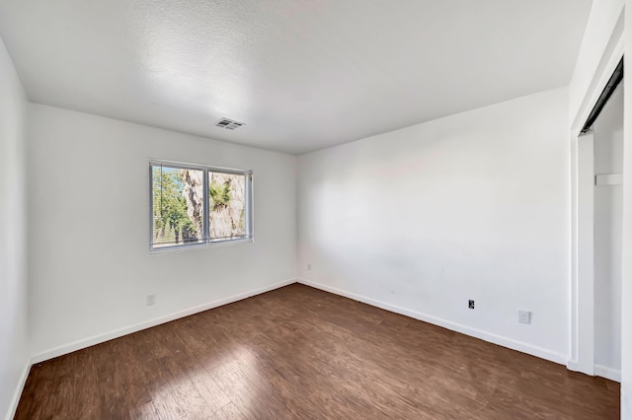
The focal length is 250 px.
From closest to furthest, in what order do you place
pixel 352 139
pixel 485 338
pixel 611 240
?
pixel 611 240
pixel 485 338
pixel 352 139

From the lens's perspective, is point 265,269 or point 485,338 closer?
point 485,338

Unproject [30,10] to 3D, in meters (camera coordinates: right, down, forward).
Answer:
(-1.51, -1.06, 1.32)

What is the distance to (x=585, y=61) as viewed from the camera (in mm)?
1586

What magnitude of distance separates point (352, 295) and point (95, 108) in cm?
395

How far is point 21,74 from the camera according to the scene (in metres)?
1.89

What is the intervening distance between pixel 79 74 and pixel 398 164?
3321mm

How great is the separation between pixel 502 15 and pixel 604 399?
2.76 metres

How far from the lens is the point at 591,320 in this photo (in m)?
2.05

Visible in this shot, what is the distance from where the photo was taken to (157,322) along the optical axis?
308 cm

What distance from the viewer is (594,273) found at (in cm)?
209

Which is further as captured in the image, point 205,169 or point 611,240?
point 205,169

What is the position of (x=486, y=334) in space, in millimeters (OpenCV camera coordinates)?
(1819, 1334, 2660)

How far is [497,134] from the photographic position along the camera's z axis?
2.60 meters

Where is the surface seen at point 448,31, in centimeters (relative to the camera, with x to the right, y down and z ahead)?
(82, -110, 153)

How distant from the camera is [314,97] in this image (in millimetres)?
2371

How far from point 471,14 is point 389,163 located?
2143mm

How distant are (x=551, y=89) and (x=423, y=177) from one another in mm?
1379

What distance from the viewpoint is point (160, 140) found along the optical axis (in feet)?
10.4

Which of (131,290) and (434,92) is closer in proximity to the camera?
(434,92)

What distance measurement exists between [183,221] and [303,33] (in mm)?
2866

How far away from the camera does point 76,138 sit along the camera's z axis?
8.49 feet

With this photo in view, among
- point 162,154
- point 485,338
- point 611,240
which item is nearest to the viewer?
point 611,240
